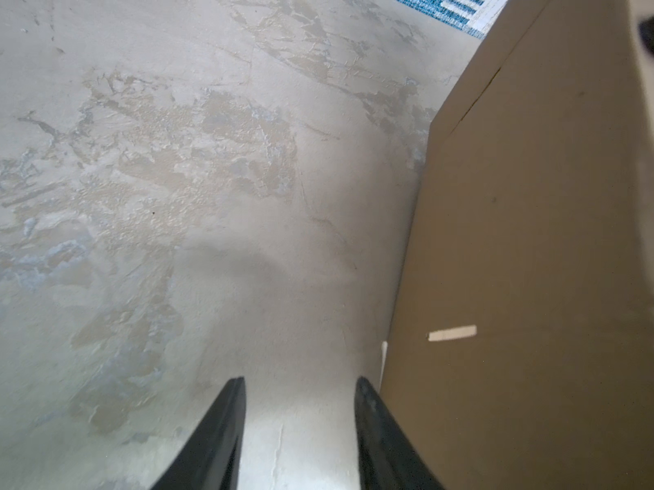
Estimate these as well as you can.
The spot at (150,271) has a depth from the camera of 6 inches.
The spot at (261,418) appears at a camera distance of 6 inches.
Seen from the camera, of the spot at (411,177) and the spot at (357,311) the further one is the spot at (411,177).
Between the spot at (213,455) and the spot at (347,64), the greater distance from the camera belongs to the spot at (347,64).
